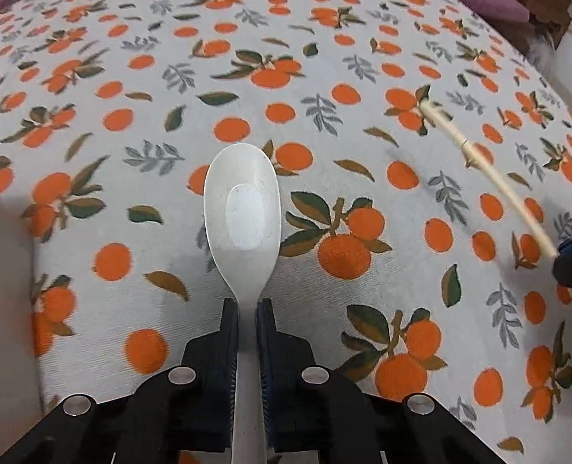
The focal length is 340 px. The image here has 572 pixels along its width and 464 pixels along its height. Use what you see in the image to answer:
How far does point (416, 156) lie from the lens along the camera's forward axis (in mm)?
208

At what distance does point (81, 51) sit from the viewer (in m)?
0.238

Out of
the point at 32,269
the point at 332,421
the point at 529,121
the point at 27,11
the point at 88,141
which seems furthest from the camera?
the point at 27,11

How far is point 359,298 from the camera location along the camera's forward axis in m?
0.161

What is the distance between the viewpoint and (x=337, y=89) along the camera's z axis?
22.9cm

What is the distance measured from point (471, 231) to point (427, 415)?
5.91 inches

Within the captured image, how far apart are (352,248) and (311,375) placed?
10.0cm

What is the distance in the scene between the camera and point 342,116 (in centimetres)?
21.7

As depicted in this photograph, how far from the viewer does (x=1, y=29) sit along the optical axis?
27.2 centimetres

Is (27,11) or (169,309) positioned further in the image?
(27,11)

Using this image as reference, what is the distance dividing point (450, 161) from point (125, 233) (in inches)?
8.14

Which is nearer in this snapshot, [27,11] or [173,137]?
[173,137]

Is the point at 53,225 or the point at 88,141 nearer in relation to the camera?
the point at 53,225

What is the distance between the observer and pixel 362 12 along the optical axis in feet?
0.977

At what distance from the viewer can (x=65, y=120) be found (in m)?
0.197

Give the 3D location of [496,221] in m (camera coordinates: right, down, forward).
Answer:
(0.138, -0.006, 0.191)

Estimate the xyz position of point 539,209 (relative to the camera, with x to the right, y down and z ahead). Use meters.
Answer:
(0.190, -0.016, 0.202)

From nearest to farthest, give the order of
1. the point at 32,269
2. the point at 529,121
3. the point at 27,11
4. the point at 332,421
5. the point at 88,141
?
the point at 332,421, the point at 32,269, the point at 88,141, the point at 529,121, the point at 27,11

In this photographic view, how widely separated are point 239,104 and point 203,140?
39 millimetres

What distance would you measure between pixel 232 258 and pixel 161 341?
51mm

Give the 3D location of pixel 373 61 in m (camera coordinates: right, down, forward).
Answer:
(0.076, -0.141, 0.253)

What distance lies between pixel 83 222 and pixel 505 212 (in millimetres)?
264

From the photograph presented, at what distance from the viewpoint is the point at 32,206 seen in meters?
0.165
